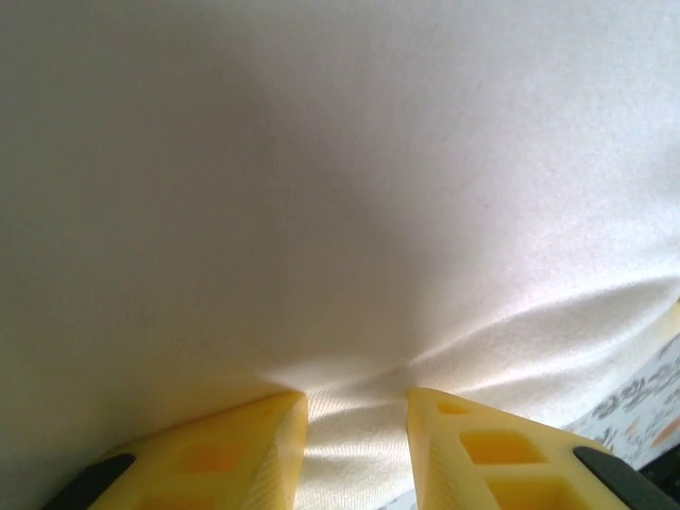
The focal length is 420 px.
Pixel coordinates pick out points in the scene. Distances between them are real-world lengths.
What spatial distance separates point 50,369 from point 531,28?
0.333 feet

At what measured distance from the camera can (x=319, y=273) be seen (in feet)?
0.264

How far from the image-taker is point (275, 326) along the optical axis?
8.1 centimetres

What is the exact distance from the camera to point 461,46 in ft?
0.235

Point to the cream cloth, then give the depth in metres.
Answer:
[340,213], 0.077 metres

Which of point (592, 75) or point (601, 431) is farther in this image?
point (601, 431)

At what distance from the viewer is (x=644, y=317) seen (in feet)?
0.519

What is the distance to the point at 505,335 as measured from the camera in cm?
12.2

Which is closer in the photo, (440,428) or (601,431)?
(440,428)

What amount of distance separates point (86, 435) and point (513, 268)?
0.104 m

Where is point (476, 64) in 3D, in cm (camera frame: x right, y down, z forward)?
(2.4, -3.5, 7.5)

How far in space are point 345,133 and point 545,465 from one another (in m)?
0.059

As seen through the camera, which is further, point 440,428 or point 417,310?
point 417,310

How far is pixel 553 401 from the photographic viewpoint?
158mm

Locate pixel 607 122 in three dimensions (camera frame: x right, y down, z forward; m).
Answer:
(0.066, -0.033, 0.103)

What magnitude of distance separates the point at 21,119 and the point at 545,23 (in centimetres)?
8.7

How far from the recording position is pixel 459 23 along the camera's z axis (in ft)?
0.227

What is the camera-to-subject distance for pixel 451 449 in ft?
0.210
